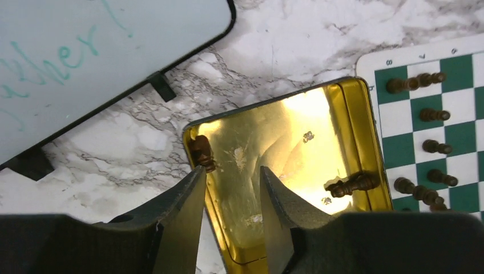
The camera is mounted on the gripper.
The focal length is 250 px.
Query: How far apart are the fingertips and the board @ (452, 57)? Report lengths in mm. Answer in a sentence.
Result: The Euclidean distance from the gripper fingertips to the board @ (452, 57) is 277 millimeters.
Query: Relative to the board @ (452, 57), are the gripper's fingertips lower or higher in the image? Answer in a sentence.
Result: The gripper's fingertips are lower in the image.
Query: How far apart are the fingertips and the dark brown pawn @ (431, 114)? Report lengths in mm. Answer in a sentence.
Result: The Euclidean distance from the gripper fingertips to the dark brown pawn @ (431, 114) is 241 millimeters.
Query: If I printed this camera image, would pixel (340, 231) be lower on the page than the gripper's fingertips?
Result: Yes.
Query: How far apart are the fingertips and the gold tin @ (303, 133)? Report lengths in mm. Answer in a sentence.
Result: The Euclidean distance from the gripper fingertips to the gold tin is 136 millimeters.
